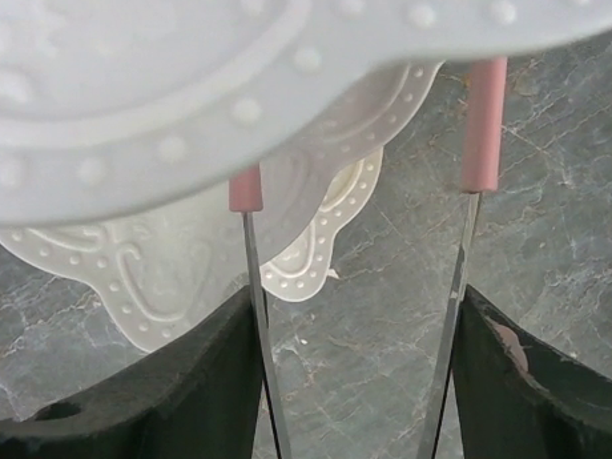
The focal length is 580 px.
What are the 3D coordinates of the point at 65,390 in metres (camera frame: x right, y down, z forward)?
(-0.129, 0.087, 0.326)

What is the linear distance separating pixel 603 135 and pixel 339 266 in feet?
0.546

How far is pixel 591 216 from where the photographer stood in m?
0.319

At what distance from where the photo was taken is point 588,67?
300 millimetres

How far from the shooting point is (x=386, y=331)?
1.076 feet

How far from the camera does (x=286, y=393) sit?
33.3 cm

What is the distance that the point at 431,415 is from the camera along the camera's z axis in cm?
34.1

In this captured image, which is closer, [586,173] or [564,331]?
[586,173]

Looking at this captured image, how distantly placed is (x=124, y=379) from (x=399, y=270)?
24.4cm

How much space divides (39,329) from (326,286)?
15.3 centimetres

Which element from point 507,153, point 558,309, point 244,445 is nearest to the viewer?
point 244,445

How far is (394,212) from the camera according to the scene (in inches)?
12.31

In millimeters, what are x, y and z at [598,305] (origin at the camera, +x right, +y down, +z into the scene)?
(177, 46, 331)

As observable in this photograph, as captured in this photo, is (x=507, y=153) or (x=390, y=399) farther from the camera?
(x=390, y=399)

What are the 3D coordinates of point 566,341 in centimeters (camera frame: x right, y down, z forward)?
(15.8, 6.8, 33.5)

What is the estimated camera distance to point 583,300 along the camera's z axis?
330 mm

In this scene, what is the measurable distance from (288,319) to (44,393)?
0.447ft

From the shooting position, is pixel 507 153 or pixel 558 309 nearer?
pixel 507 153

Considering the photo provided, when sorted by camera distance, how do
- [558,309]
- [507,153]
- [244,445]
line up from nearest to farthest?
[244,445]
[507,153]
[558,309]

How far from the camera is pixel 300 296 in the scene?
11.57 inches

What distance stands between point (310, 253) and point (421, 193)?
2.77 inches

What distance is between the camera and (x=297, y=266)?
0.294 metres
